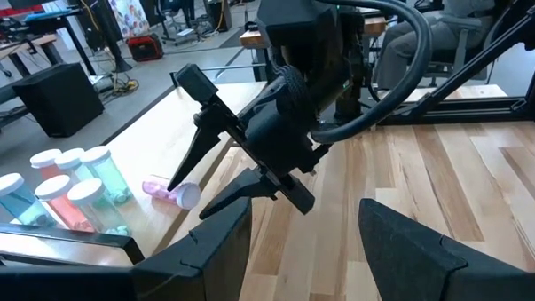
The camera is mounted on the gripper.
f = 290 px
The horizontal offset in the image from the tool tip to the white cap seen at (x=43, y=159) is 25.0cm left.
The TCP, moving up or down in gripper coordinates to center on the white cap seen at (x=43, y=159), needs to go 3.8cm down.
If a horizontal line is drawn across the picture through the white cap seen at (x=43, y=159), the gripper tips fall below it.
